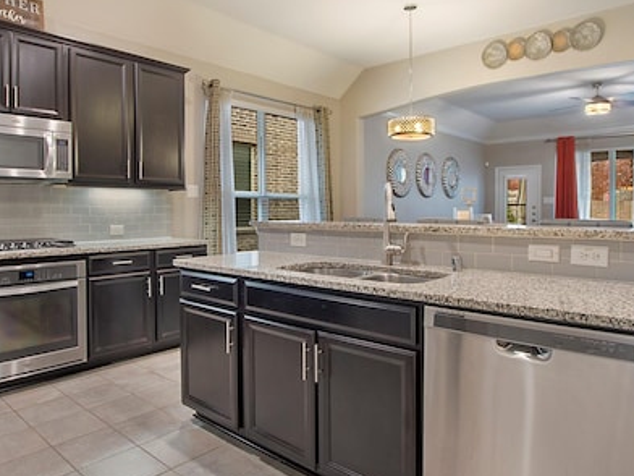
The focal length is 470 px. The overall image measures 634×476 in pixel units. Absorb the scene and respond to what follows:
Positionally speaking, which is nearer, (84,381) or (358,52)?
(84,381)

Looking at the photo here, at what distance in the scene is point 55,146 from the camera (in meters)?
3.28

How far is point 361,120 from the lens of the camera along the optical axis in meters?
6.49

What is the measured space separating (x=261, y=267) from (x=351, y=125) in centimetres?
457

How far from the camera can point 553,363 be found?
58.4 inches

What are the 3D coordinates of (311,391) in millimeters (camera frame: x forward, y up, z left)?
(2076, -650, 29)

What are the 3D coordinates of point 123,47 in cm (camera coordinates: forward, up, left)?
(404, 169, 172)

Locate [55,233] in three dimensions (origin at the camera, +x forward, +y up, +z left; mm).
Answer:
(3747, 38, 2122)

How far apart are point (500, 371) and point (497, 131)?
9.70m

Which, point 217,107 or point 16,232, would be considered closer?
point 16,232

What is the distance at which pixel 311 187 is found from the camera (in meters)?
5.95

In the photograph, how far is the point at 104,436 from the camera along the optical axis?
2.55 m

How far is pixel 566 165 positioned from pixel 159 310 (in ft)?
28.2

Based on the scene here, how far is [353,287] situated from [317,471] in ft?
2.75

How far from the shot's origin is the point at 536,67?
485cm

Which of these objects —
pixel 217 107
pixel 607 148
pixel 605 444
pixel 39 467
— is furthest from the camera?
pixel 607 148

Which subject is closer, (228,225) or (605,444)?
(605,444)

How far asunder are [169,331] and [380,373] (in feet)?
8.38

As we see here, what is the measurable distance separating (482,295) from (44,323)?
290 cm

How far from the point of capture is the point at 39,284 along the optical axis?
3137mm

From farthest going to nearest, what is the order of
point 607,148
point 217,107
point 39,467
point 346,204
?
point 607,148, point 346,204, point 217,107, point 39,467

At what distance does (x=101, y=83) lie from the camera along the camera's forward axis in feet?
11.8

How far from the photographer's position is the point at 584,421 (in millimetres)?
1438
